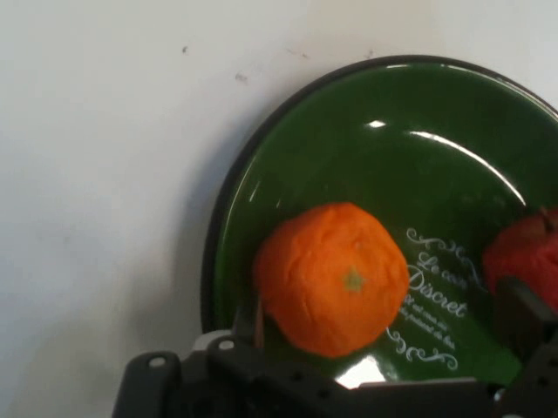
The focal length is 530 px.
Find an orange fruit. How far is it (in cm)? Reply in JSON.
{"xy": [333, 277], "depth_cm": 20.5}
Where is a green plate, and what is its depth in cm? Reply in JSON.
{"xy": [288, 156], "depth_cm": 24.8}
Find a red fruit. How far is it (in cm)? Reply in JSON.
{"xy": [521, 254], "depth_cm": 23.8}
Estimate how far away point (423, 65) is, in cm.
26.1
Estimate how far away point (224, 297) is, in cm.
21.4
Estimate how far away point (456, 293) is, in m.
0.269
